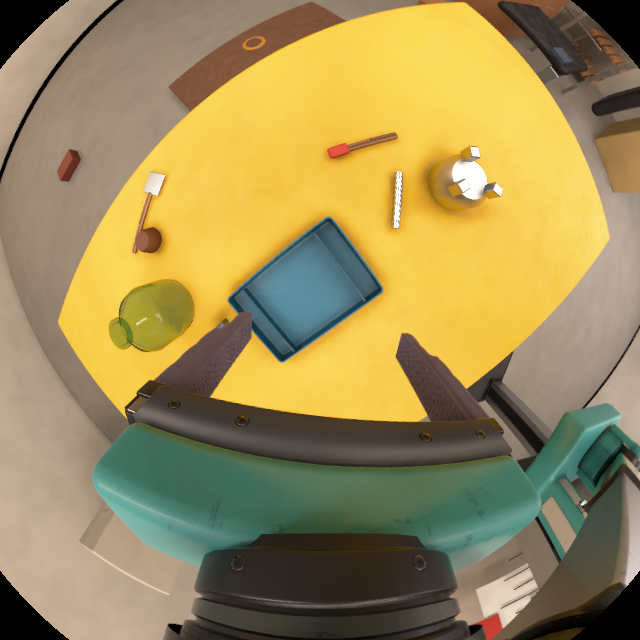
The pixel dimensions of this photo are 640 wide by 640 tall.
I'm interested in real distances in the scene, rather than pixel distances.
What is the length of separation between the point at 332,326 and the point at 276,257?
144mm

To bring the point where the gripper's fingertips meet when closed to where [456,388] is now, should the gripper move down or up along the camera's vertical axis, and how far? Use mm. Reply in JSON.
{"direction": "down", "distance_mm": 25}

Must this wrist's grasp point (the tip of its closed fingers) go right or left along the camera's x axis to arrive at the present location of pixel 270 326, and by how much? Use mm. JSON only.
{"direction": "left", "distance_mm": 94}

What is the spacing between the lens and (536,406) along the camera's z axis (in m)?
1.483

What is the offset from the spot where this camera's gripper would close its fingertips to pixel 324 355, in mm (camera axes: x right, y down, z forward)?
(3, 52, 244)

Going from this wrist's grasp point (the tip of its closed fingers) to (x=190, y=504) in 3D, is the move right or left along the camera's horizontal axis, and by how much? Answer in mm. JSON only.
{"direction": "left", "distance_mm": 33}

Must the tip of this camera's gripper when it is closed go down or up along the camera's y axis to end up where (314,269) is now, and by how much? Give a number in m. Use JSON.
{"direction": "up", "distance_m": 0.097}

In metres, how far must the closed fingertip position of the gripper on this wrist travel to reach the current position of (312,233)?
0.233

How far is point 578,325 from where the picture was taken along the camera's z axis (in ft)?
4.085

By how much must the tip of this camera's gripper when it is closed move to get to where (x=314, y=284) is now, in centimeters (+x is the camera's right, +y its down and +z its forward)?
(-1.4, -7.3, 20.0)

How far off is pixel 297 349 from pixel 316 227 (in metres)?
0.210

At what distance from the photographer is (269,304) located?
41.9 centimetres

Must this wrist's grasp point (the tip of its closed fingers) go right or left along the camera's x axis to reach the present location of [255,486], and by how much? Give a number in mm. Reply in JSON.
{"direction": "left", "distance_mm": 20}

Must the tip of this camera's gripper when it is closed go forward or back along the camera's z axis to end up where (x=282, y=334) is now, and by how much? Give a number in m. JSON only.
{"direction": "forward", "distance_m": 0.204}

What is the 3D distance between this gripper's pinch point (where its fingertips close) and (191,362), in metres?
0.119

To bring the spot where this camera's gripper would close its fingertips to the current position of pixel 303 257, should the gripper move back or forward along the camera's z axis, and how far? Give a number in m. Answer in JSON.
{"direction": "forward", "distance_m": 0.186}

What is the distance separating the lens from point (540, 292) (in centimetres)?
40.1

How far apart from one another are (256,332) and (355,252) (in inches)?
8.43

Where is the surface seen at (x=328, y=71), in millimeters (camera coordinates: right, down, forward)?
(16, -456, 284)

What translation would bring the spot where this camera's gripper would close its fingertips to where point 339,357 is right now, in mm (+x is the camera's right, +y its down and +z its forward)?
(31, 56, 245)
